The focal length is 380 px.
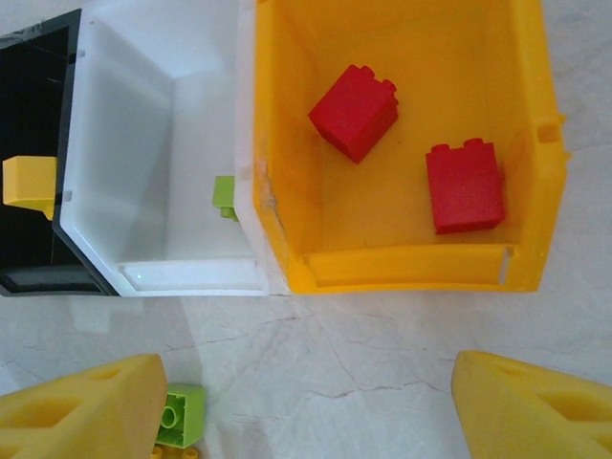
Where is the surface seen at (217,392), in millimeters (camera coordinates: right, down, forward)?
(-56, 108, 250)

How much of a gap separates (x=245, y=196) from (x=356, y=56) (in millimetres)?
136

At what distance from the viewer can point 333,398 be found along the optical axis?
0.734 feet

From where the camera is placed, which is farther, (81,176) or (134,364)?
(81,176)

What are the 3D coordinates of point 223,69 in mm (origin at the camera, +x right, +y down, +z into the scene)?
(-59, -121, 281)

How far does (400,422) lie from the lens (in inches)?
8.24

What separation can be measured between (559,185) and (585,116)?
0.321 ft

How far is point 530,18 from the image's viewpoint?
142mm

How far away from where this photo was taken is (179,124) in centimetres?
28.9

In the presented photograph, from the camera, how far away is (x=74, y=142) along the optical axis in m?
0.216

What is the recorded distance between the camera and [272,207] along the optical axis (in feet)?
0.548

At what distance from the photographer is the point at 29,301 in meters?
0.324

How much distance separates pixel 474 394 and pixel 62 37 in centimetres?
30.5

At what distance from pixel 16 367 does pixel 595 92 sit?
1.507ft

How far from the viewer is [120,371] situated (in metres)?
0.079

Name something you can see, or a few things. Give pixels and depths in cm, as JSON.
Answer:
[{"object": "white bin", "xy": [134, 105], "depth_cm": 25.5}, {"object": "green brick", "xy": [226, 197], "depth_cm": 22.7}, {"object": "black bin", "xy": [29, 105], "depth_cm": 30.7}]

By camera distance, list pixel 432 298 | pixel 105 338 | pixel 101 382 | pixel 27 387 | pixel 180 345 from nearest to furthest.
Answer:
pixel 101 382 → pixel 432 298 → pixel 180 345 → pixel 105 338 → pixel 27 387
